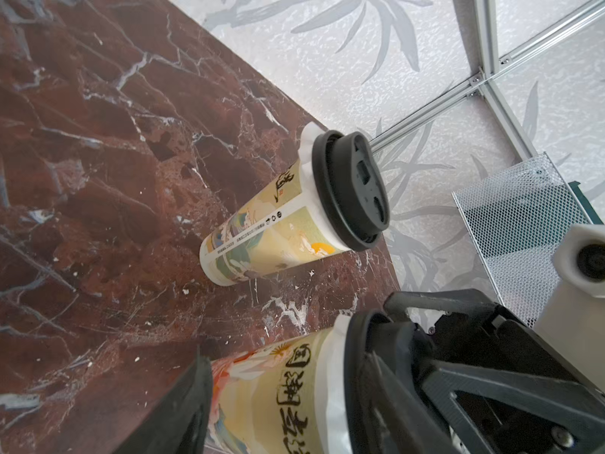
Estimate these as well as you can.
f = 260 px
> Please state the horizontal and vertical adjustment that aligns the gripper's axis with the black lid @ column 349, row 182.
1.6in right and 1.5in up to line up with the black lid @ column 349, row 182.
> At what distance from the camera does the black lid @ column 349, row 182 appear?
6.4in or so.
